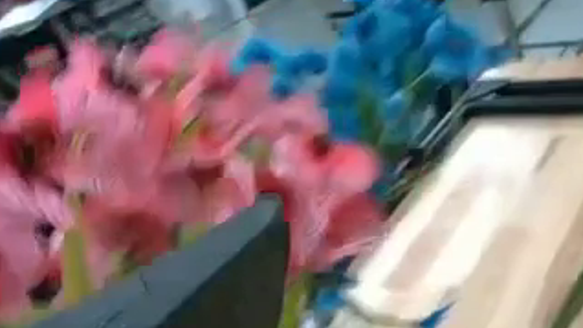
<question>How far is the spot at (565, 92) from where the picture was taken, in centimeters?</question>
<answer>75.0</answer>
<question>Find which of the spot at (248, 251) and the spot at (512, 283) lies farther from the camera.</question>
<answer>spot at (512, 283)</answer>
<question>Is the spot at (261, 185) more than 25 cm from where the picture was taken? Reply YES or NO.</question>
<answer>NO.</answer>
